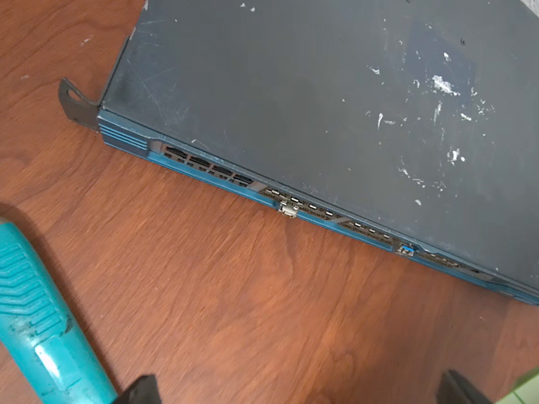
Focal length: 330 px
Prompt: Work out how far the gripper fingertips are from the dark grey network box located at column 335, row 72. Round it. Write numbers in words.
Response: Nineteen centimetres

